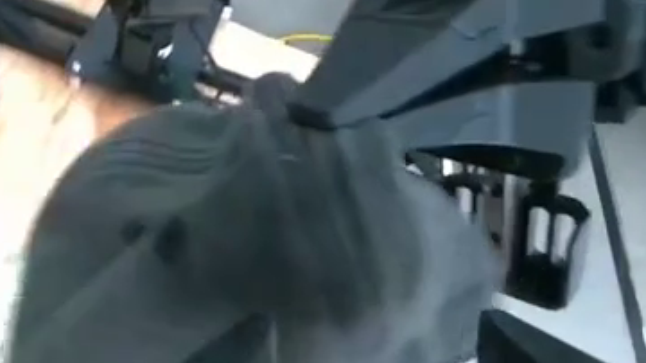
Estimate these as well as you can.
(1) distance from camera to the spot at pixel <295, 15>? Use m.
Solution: 2.347 meters
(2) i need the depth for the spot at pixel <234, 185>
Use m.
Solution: 0.117 meters
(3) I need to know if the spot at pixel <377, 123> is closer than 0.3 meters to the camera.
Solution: yes
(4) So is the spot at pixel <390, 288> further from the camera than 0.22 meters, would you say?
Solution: no
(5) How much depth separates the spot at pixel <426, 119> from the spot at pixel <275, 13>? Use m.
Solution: 2.186 meters
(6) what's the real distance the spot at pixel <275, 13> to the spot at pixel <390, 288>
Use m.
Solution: 2.302 meters
